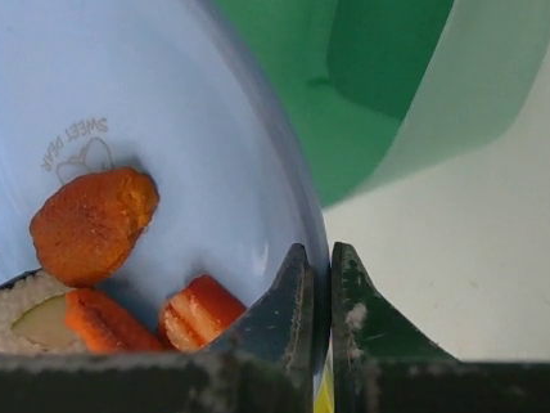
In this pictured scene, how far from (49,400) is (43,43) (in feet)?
0.548

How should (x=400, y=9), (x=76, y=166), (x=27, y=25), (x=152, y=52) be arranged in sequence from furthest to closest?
(x=400, y=9) → (x=76, y=166) → (x=27, y=25) → (x=152, y=52)

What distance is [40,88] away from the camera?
7.44 inches

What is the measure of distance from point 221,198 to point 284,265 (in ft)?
0.173

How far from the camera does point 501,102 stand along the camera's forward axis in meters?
0.305

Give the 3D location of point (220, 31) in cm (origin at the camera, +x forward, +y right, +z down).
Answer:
(12.6, -1.2, -4.0)

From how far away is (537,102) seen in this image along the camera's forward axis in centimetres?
37.8

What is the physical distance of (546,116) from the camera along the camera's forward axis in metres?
0.375

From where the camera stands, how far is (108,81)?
0.564 ft

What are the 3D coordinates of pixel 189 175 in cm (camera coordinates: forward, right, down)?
(16.9, -2.5, -0.9)

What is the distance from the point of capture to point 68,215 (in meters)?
0.195

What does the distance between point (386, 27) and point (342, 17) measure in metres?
0.041

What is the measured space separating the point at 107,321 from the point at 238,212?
6.6 cm

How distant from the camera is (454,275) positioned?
43.2 centimetres

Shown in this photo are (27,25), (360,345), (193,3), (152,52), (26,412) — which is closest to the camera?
(26,412)

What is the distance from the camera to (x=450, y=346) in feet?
1.452

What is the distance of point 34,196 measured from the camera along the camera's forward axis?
21.8 cm

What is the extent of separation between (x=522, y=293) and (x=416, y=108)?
0.950ft

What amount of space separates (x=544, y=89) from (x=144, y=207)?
1.030 feet

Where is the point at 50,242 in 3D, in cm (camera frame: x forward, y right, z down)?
(20.1, -7.7, 1.2)

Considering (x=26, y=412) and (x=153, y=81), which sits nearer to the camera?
(x=26, y=412)

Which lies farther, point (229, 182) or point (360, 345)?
point (229, 182)

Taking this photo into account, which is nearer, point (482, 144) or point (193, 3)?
point (193, 3)
